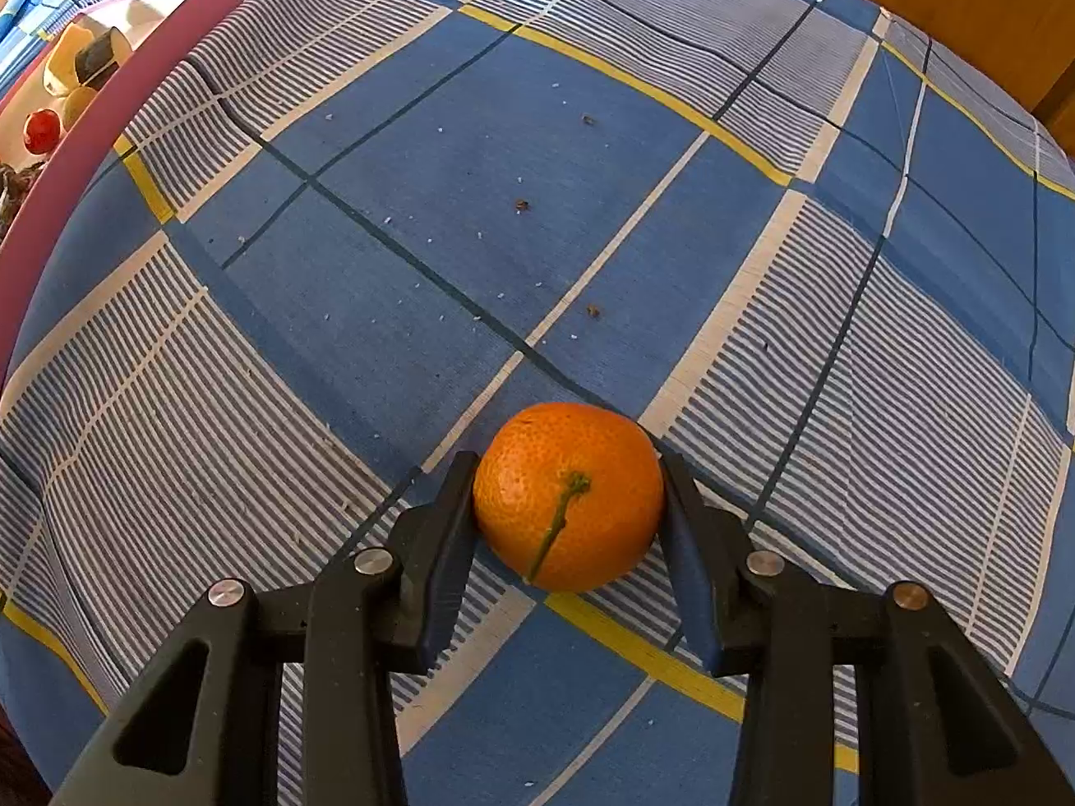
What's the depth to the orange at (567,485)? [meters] The orange at (567,485) sits about 0.092 m away.
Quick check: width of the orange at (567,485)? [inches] Around 1.5 in across.
